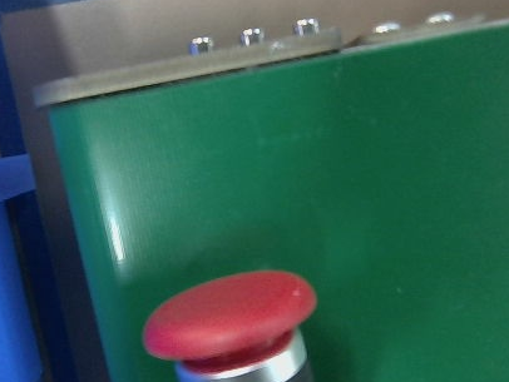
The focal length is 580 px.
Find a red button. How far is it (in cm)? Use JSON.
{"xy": [227, 316], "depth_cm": 13.0}
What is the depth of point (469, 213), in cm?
15.8
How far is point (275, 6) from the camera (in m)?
0.211
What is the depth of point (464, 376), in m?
0.167
